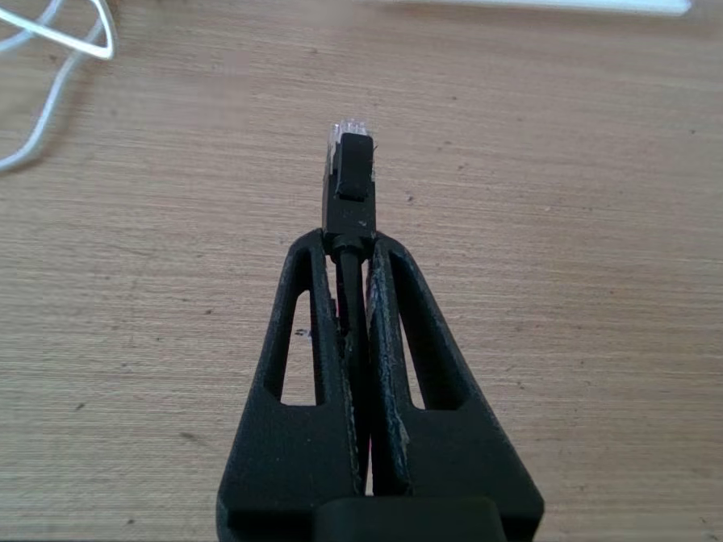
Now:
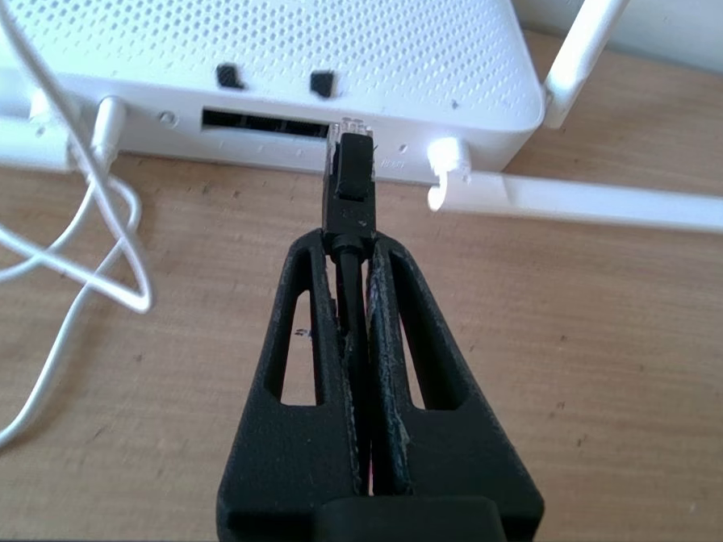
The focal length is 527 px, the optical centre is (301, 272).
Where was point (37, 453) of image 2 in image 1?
[41, 159]
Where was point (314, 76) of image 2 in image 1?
out of view
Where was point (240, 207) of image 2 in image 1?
[188, 3]
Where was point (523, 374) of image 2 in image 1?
[415, 121]
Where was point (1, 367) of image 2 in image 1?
[9, 106]
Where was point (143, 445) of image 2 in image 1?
[118, 157]
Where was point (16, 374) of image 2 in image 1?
[21, 111]
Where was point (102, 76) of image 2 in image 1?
out of view
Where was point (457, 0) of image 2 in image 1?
out of view
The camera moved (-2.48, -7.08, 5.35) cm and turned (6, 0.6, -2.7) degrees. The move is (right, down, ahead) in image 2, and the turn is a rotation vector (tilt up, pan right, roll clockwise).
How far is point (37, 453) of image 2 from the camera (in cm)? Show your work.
In image 1: (41, 159)
Lens distortion: small
Without the rotation = (41, 159) rotated by (-6, -0.6, 2.7) degrees = (43, 203)
Shift in y = 203 - 453 = -250 px
Pixels from centre = 203 - 272 = -69 px
Depth = (focal length * move down - pixels from centre * move ahead) / shift = (527 * (-7.08) - (-69) * 5.35) / (-250) = (-3731.16 - (-369.15)) / (-250) = -3362.01 / (-250) = 13.4 cm
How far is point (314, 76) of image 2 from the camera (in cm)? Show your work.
In image 1: out of view, so can't triangulate
Depth ~ 16.5 cm
